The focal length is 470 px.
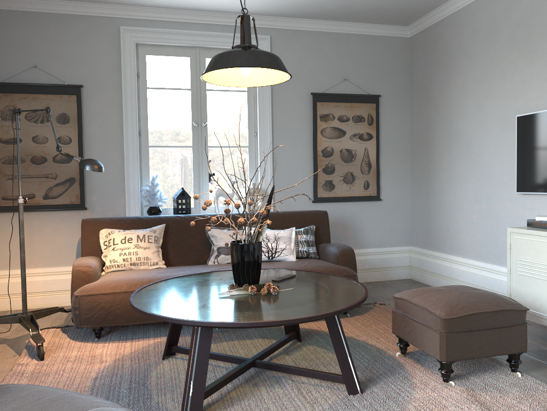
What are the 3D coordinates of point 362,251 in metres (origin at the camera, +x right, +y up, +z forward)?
(0.97, -0.53, 5.12)

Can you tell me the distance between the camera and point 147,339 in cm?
331

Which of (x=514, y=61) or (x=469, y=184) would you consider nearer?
(x=514, y=61)

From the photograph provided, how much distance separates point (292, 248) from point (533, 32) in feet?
8.11

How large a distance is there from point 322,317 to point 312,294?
16.1 inches

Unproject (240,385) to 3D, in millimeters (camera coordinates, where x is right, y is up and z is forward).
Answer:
(-178, -974, 2532)

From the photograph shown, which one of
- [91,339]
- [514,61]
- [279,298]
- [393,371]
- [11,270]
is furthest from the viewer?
[11,270]

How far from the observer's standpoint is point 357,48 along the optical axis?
5.04 metres

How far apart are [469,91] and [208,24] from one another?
2.54m

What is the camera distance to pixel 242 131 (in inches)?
189

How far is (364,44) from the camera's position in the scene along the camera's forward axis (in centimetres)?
506

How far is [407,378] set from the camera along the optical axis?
2.57 m

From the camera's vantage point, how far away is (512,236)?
3130 mm

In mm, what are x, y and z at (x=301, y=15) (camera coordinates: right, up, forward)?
(273, 1851, 4708)

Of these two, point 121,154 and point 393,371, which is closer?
point 393,371

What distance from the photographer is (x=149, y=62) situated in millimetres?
4538

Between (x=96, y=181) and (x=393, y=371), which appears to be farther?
(x=96, y=181)

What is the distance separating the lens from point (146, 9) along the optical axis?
4411 mm

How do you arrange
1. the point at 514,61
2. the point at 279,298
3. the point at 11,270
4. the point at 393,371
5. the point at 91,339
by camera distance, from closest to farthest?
the point at 279,298 < the point at 393,371 < the point at 91,339 < the point at 514,61 < the point at 11,270

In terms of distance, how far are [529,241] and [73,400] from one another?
2739 millimetres

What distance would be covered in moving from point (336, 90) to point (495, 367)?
319 cm

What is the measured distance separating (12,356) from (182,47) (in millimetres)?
3060

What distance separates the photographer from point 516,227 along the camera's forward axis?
3.16 metres
